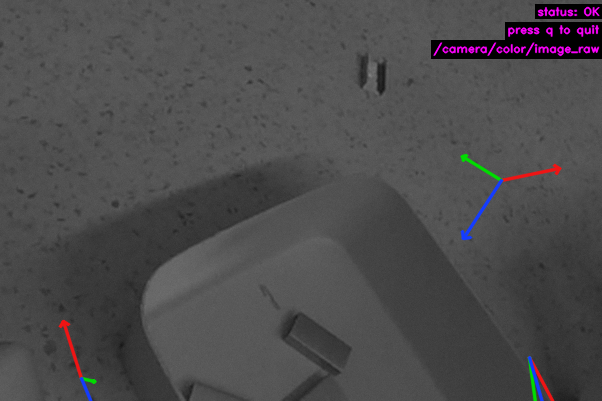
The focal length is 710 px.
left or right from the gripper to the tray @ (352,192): Right.
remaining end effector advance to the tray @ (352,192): 0.188 m.
